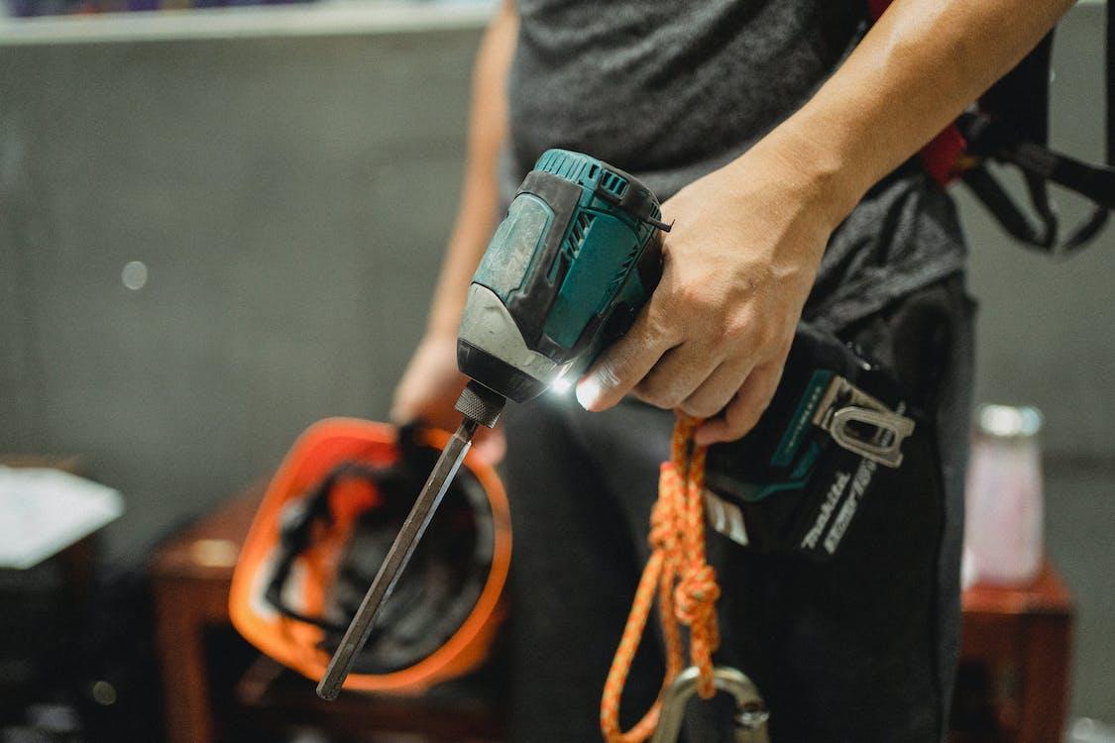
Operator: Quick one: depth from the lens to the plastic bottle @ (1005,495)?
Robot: 959 mm
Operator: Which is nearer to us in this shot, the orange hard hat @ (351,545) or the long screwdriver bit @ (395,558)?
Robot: the long screwdriver bit
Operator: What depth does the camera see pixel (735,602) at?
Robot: 579 mm
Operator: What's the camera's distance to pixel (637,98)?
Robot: 577 mm
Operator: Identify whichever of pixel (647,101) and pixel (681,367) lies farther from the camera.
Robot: pixel (647,101)
